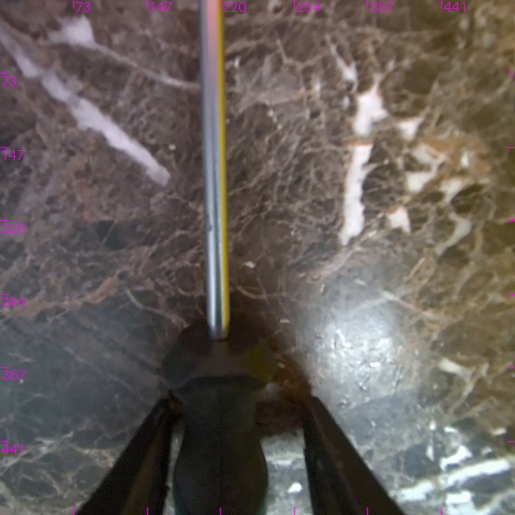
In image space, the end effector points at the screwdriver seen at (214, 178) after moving up.
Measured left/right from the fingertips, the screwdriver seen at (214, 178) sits 0.005 m to the left.
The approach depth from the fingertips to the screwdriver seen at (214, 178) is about 0.018 m.
